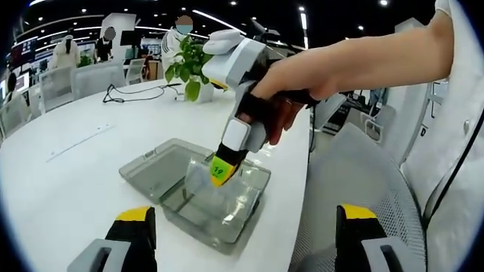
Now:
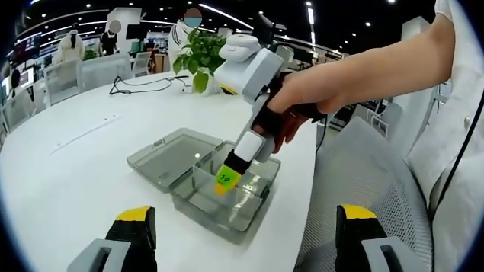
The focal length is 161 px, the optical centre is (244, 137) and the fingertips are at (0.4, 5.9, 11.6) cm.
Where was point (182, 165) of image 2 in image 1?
[173, 177]
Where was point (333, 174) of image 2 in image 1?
[326, 180]
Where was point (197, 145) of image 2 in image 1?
[188, 156]
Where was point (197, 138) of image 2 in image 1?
[188, 148]
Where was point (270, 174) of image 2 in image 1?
[260, 184]
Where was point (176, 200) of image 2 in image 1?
[166, 212]
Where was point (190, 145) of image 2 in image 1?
[181, 155]
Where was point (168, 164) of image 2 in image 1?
[160, 176]
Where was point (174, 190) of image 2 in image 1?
[164, 202]
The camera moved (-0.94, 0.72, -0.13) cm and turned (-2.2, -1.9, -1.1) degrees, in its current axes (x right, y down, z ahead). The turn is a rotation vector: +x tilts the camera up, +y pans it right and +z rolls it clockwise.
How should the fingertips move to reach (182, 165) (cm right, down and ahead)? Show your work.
In image 1: (173, 177)
Lens distortion: small
Without the rotation = (173, 177) rotated by (2.2, 1.9, 1.1) degrees = (179, 169)
Shift in y = 169 - 165 = 4 px, too small to triangulate
Estimated depth ≈ 25.9 cm
Right of the camera ≈ -10.6 cm
Down from the camera ≈ 4.8 cm
From the fingertips = (right, down, depth) - fingertips = (-10.6, 4.8, 25.9) - (0.4, 5.9, 11.6) = (-11.0, -1.1, 14.3) cm
Between the fingers? no
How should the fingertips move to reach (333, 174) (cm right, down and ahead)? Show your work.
In image 1: (326, 180)
Lens distortion: too large to triangulate
Estimated depth ≈ 29.4 cm
Right of the camera ≈ 18.8 cm
Down from the camera ≈ 7.6 cm
From the fingertips = (right, down, depth) - fingertips = (18.8, 7.6, 29.4) - (0.4, 5.9, 11.6) = (18.4, 1.7, 17.8) cm
Between the fingers? no
